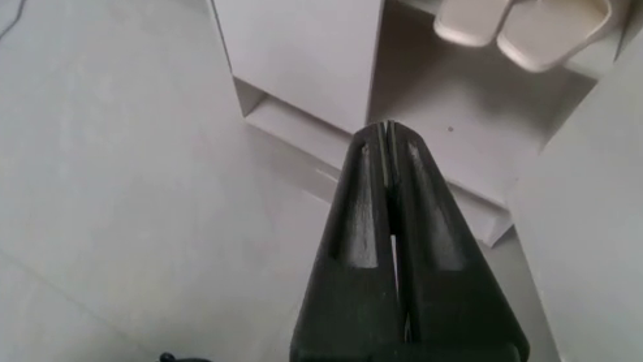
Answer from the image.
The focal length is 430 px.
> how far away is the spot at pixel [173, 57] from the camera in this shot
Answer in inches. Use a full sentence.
Relative to the camera, the spot at pixel [173, 57] sits at a depth of 40.5 inches.
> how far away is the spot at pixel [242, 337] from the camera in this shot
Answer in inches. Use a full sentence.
Relative to the camera, the spot at pixel [242, 337] sits at a depth of 29.9 inches.
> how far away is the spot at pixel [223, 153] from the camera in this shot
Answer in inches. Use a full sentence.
Relative to the camera, the spot at pixel [223, 153] sits at a depth of 35.8 inches.
